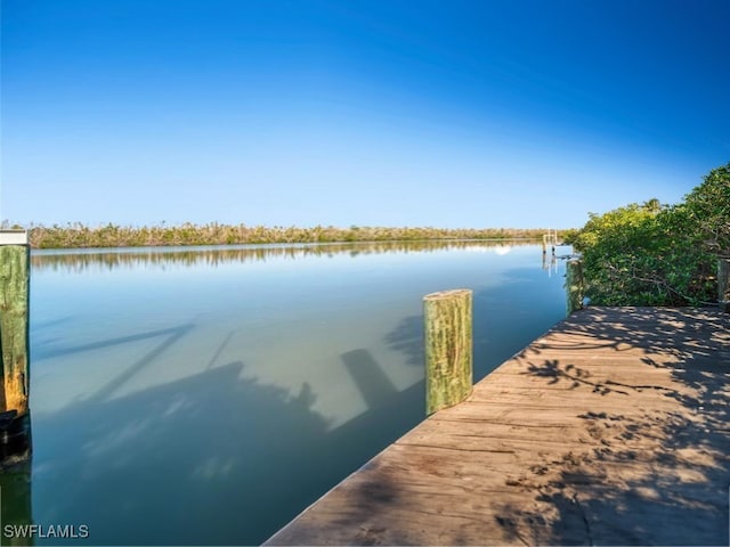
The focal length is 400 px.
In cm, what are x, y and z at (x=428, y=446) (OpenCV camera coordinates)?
(39, 107, 246)

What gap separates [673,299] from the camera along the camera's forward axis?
8133 millimetres

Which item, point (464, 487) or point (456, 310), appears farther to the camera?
point (456, 310)

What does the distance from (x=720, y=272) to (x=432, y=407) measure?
21.8 feet

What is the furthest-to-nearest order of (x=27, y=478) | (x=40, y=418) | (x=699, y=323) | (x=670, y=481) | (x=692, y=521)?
(x=699, y=323), (x=40, y=418), (x=27, y=478), (x=670, y=481), (x=692, y=521)

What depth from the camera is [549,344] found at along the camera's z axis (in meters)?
5.02

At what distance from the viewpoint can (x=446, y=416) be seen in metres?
2.92

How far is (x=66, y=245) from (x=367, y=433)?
5022cm

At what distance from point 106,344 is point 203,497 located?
6397mm

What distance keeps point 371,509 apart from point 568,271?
6.51m

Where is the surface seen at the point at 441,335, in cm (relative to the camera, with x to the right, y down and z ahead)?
(59, 47, 304)

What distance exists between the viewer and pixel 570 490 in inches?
75.2

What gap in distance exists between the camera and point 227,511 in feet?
10.8

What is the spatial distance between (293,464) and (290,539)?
2516mm

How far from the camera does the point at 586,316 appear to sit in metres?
6.86

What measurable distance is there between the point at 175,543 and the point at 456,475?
2.33 metres

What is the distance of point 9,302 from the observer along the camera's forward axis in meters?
3.62

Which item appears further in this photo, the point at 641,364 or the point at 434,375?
the point at 641,364

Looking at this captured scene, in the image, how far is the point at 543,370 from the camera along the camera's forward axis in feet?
13.1

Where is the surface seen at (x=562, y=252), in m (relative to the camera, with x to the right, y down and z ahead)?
(19.27, -2.05, 38.72)

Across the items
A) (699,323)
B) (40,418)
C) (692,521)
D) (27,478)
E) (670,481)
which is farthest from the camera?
(699,323)

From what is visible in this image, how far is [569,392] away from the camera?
10.9ft

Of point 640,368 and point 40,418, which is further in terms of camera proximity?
point 40,418
